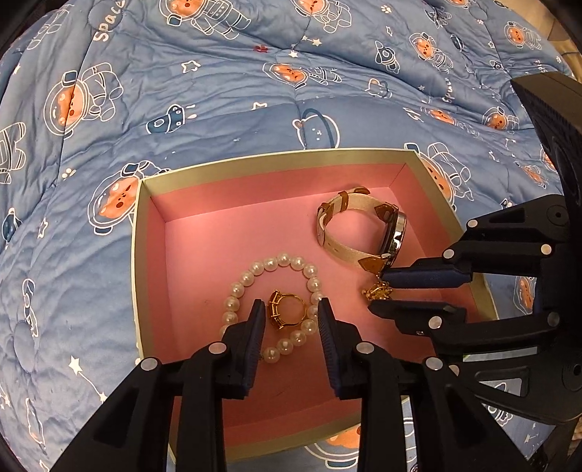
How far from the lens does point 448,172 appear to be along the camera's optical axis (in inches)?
8.21

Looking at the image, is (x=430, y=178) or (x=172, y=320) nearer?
(x=172, y=320)

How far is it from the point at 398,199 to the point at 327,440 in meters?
0.196

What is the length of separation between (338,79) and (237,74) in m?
0.152

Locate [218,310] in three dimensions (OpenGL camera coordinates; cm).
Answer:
(-4.4, -4.4, -12.9)

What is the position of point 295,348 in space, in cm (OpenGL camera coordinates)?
(0.3, -6.6, -12.5)

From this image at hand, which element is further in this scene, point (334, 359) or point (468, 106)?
point (468, 106)

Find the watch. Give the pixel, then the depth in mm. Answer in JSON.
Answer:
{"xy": [363, 231], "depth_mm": 169}

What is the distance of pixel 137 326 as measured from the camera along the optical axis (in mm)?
76

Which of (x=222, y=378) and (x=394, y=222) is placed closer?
(x=222, y=378)

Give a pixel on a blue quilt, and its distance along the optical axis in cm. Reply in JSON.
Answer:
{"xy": [218, 86], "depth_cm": 23.1}

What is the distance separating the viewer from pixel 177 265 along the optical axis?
0.453ft

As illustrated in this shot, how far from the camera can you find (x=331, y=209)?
16.3 cm

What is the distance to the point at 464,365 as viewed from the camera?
2.39 inches

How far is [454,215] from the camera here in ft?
0.430

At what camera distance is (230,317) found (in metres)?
0.125

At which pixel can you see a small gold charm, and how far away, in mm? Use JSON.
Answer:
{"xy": [377, 293], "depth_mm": 141}

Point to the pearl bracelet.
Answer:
[231, 304]

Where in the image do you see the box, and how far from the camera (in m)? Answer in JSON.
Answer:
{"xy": [150, 278], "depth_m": 0.105}

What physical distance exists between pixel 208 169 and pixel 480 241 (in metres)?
0.159

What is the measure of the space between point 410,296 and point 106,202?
259mm

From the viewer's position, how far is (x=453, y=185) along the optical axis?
0.204m
